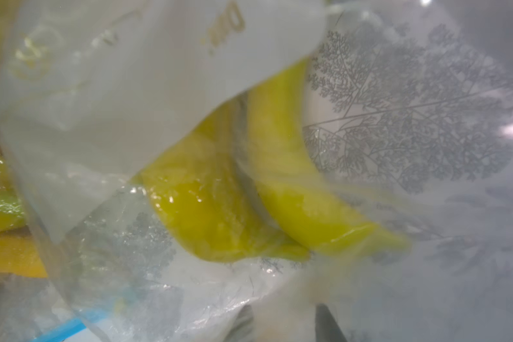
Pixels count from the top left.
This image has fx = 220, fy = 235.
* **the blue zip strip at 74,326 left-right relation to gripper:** left
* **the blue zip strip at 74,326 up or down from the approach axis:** down
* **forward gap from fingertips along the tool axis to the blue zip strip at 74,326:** 0.054m
